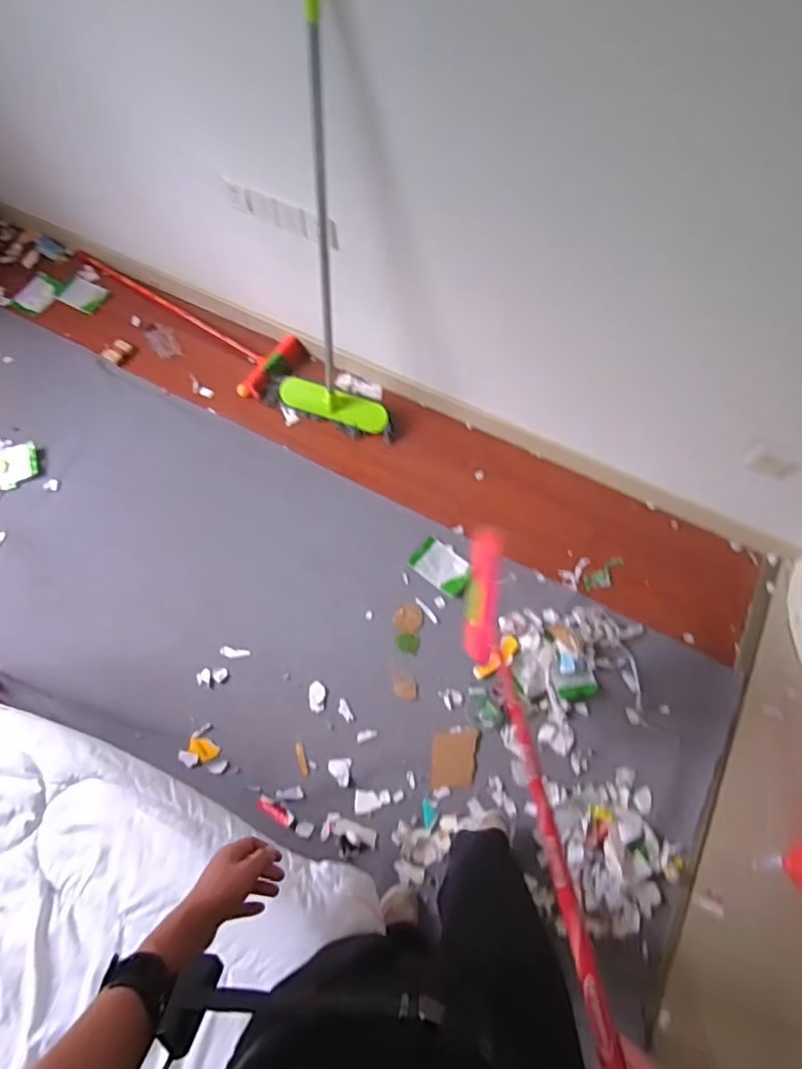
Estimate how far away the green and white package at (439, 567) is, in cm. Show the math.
Edges: (416, 549), (466, 587)
Actual span ~ 17.9 cm
Span in the image = sqrt((466 - 416)**2 + (587 - 549)**2) = 63 px
Focal length ~ 580 px
Depth = focal length * actual span / span in the image = 580 * 17.9 / 63 = 164.8 cm
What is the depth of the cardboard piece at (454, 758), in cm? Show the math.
Edges: (454, 730), (454, 789)
Actual span ~ 15.1 cm
Span in the image = 789 - 730 = 59 px
Depth = focal length * actual span / span in the image = 580 * 15.1 / 59 = 148.4 cm
